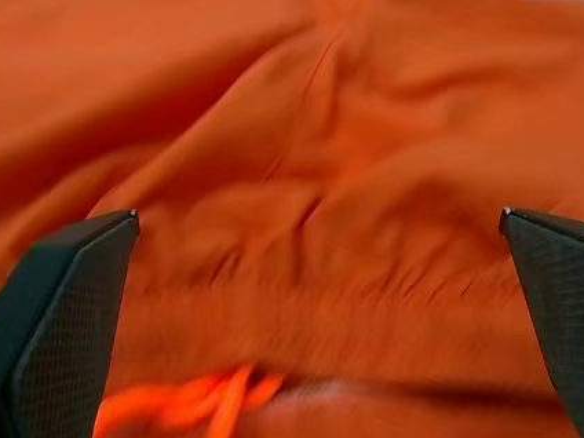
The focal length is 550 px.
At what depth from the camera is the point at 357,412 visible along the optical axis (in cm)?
13.8

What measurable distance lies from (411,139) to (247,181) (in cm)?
7.4

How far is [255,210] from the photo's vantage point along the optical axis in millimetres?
179

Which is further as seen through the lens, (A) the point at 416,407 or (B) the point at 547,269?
(A) the point at 416,407

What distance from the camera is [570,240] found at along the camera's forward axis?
0.083 meters

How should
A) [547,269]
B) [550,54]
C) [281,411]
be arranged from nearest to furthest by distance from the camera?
[547,269]
[281,411]
[550,54]

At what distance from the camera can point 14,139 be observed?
0.638ft

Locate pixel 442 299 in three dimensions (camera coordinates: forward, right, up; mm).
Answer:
(156, 42, -22)

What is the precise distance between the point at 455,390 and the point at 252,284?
59mm

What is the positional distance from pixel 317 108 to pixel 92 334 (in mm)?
170

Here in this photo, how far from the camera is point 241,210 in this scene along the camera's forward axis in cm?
17.9

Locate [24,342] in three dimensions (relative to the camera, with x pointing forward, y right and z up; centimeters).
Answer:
(6.0, -3.0, -1.4)

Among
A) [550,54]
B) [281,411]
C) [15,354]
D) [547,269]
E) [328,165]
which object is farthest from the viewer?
[550,54]

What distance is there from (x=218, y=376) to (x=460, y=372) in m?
0.061

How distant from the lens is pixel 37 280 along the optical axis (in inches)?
2.70

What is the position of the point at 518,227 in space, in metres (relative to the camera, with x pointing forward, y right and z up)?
(0.100, 0.041, -0.001)

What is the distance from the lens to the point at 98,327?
0.259 feet

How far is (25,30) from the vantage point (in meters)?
0.270

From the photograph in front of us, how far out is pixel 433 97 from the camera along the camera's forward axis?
0.264 metres

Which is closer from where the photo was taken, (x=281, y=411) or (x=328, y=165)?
(x=281, y=411)

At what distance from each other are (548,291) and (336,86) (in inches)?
6.75

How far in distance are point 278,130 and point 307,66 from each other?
4.7 cm

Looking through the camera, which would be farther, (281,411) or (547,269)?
(281,411)
